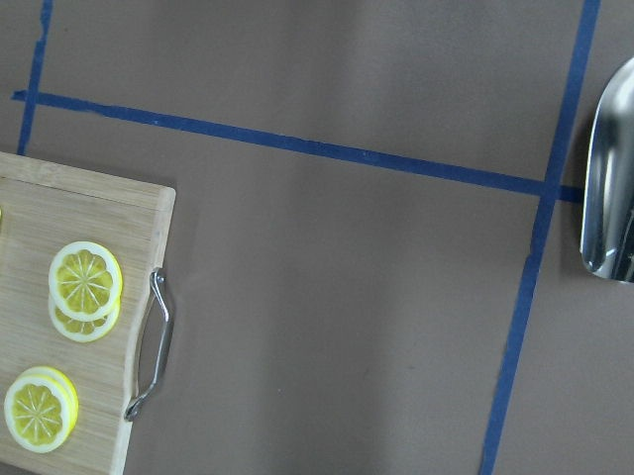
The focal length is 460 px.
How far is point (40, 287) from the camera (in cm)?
34.6
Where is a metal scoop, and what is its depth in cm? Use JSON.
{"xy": [608, 202], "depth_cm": 27.5}
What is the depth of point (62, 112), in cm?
35.9
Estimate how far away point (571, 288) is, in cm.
29.8
